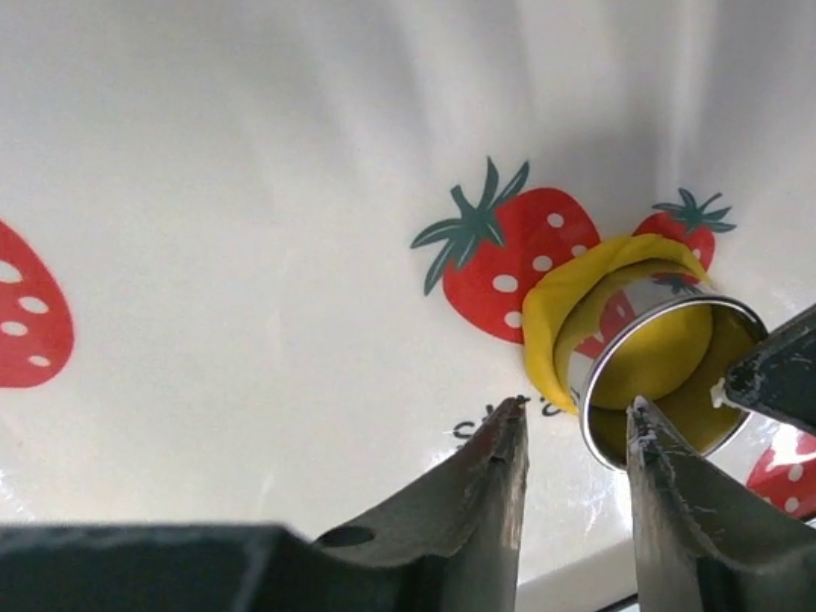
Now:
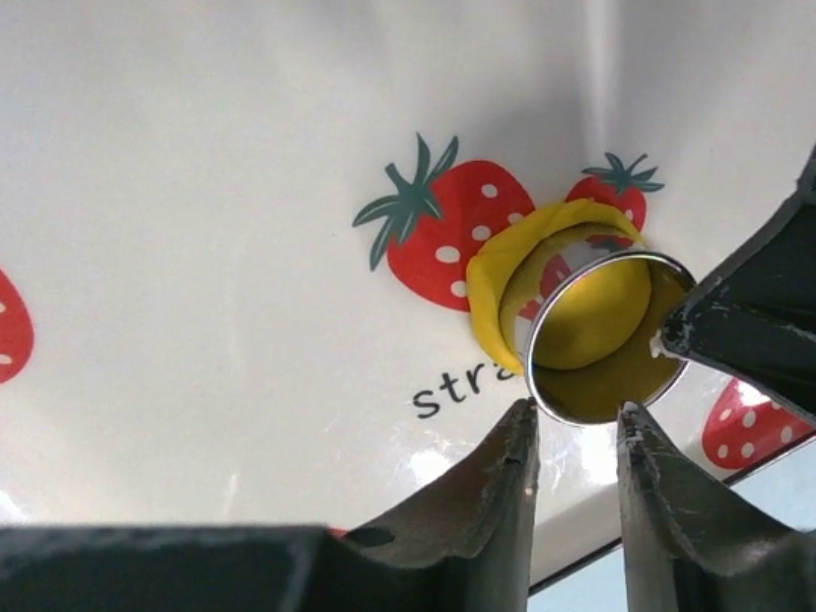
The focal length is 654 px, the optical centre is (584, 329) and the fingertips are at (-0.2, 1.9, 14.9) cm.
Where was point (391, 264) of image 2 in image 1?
[445, 290]
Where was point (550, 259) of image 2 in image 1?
[612, 295]
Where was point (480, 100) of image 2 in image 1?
[554, 126]
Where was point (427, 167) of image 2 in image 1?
[494, 192]
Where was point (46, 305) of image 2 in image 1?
[89, 308]
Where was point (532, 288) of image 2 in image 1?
[591, 324]
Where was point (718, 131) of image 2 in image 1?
[798, 170]
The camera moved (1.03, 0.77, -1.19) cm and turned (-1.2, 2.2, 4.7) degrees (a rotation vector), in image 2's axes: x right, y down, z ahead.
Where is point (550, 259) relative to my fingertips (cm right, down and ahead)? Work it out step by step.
In image 1: (612, 295)
Lens distortion: small
Without the rotation = (612, 295) rotated by (1.2, -2.2, -4.7) degrees = (583, 280)
Disparity in x = 583 - 550 = 33 px
Pixels from centre = 583 - 584 = -1 px
Depth = (focal length * move right - pixels from centre * move ahead) / disparity = (654 * 1.03 - (-1) * (-1.19)) / 33 = (673.62 - 1.19) / 33 = 672.43 / 33 = 20.4 cm
Right of the camera = (x - centre x) * depth / focal length = (550 - 584) * 20.4 / 654 = -1.1 cm
Down from the camera = (y - centre y) * depth / focal length = (259 - 329) * 20.4 / 654 = -2.2 cm
Offset = (right, down, depth) - fingertips = (-1.1, -2.2, 20.4) - (-0.2, 1.9, 14.9) = (-0.9, -4.1, 5.5) cm
Between the fingers? no
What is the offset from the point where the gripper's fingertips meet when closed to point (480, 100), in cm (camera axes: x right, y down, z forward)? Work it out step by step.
In image 1: (554, 126)
Lens distortion: small
Without the rotation = (554, 126) rotated by (1.2, -2.2, -4.7) degrees = (511, 114)
Disparity in x = 511 - 480 = 31 px
Pixels from centre = 511 - 584 = -73 px
Depth = (focal length * move right - pixels from centre * move ahead) / disparity = (654 * 1.03 - (-73) * (-1.19)) / 31 = (673.62 - 86.87) / 31 = 586.75 / 31 = 18.9 cm
Right of the camera = (x - centre x) * depth / focal length = (480 - 584) * 18.9 / 654 = -3.0 cm
Down from the camera = (y - centre y) * depth / focal length = (100 - 329) * 18.9 / 654 = -6.6 cm
Offset = (right, down, depth) - fingertips = (-3.0, -6.6, 18.9) - (-0.2, 1.9, 14.9) = (-2.8, -8.5, 4.0) cm
Between the fingers? no
